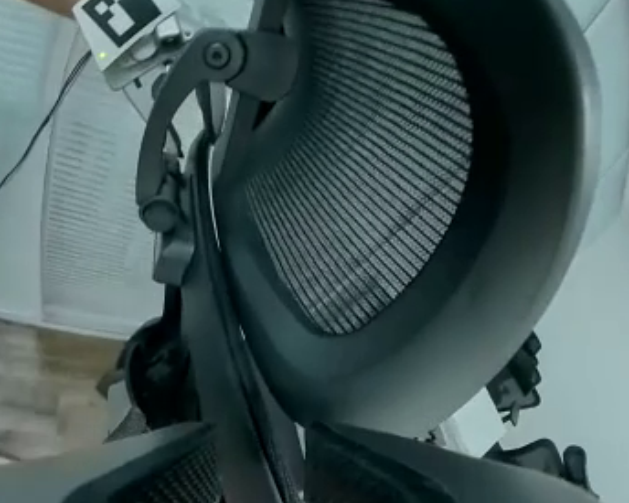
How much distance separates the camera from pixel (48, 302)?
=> It's 73.2 centimetres away.
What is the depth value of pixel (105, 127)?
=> It's 56.3 centimetres away.
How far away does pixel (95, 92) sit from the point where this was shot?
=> Depth: 50.5 centimetres.
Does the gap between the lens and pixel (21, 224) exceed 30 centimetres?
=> yes
